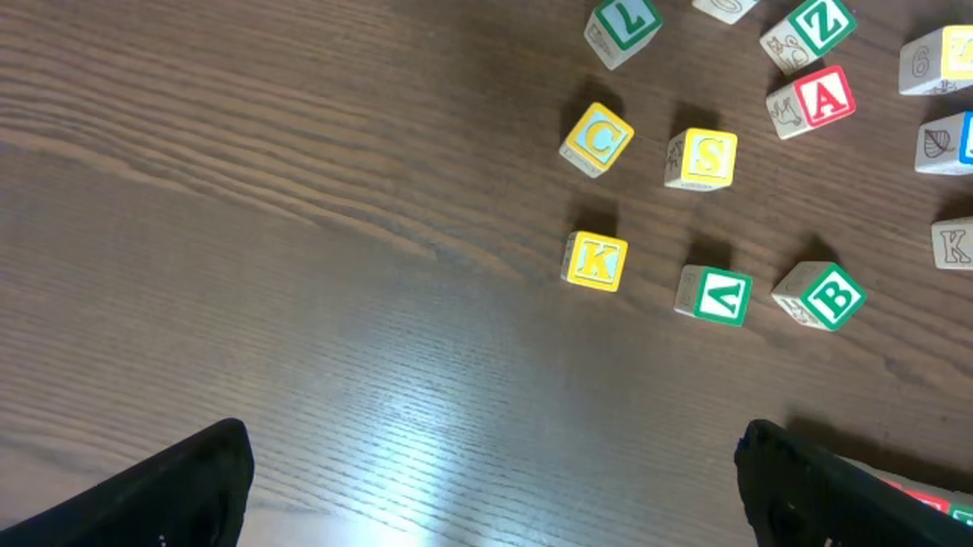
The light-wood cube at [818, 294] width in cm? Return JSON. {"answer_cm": 4.2}
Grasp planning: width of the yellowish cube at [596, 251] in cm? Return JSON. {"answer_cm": 3.3}
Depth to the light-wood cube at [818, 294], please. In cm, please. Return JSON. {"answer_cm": 28.6}
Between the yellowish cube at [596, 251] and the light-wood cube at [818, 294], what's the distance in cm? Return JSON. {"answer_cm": 13.3}
